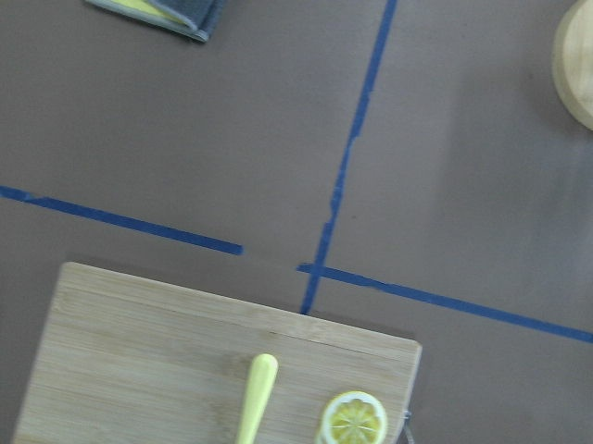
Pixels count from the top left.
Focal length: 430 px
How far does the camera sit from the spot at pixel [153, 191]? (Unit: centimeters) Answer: 39.3
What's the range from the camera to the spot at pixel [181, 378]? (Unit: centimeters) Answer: 37.7
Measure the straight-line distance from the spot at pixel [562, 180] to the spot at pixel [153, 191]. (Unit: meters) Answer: 0.397
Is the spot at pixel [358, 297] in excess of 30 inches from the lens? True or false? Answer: false
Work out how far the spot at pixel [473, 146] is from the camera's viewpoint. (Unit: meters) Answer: 0.417
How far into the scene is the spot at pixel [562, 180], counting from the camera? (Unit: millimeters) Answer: 425
